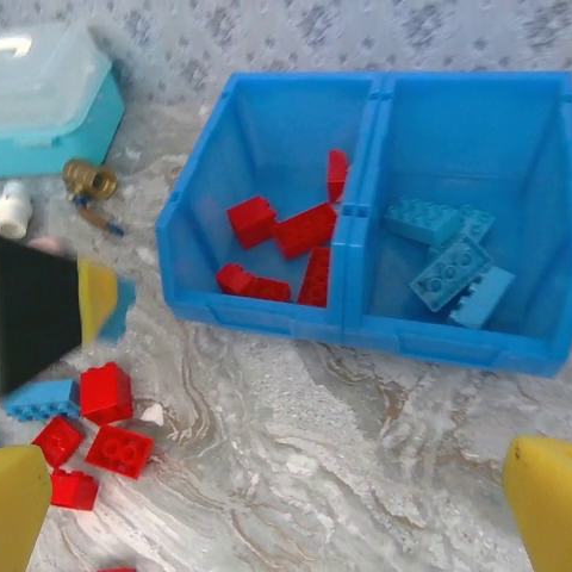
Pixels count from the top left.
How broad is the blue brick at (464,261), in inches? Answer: about 1.3 in
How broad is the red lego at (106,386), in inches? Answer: about 1.6 in
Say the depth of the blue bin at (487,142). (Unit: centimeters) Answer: about 44.0 cm
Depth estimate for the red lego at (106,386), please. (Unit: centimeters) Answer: about 38.5 cm
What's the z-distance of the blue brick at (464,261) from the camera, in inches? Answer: about 15.3 in
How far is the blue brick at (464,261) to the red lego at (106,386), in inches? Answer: about 12.5 in
